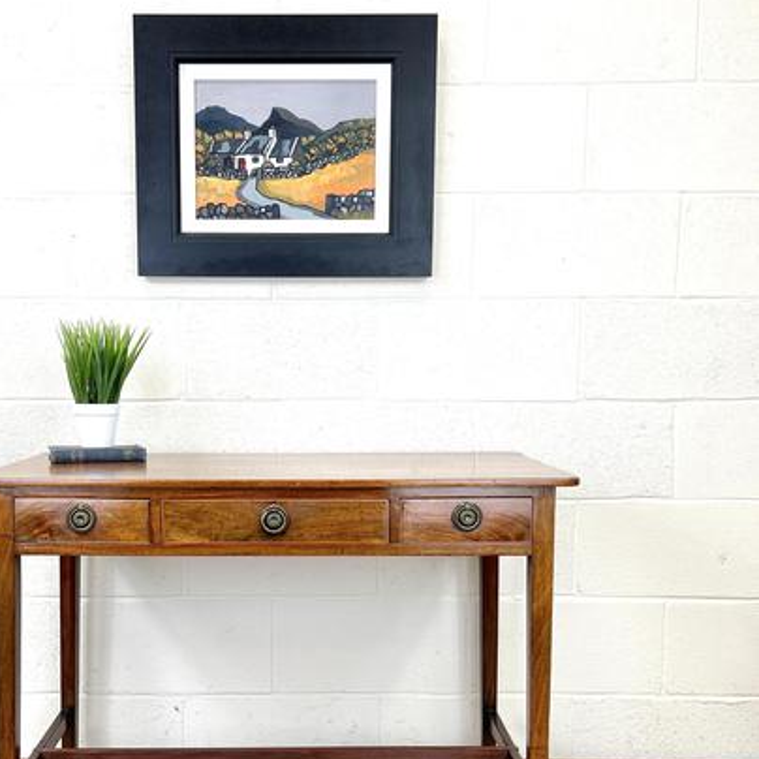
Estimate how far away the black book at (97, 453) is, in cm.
201.4
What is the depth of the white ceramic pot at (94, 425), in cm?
203.3
